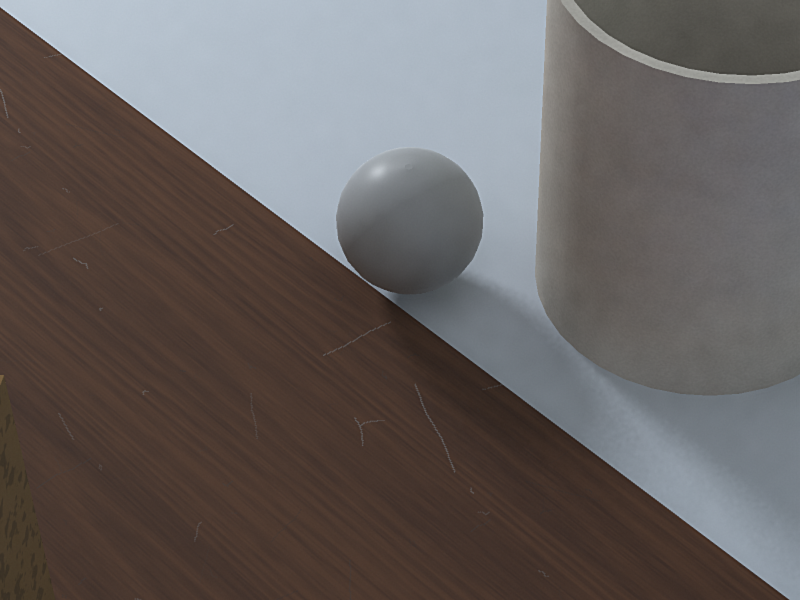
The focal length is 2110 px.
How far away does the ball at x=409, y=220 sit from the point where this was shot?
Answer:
551 mm.
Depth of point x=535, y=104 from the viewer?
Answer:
636 mm.
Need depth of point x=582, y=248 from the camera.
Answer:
539 mm.
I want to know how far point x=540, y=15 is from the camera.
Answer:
665 mm.
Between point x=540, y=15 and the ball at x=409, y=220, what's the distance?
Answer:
139 mm.
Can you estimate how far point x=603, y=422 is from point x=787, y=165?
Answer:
91 mm.
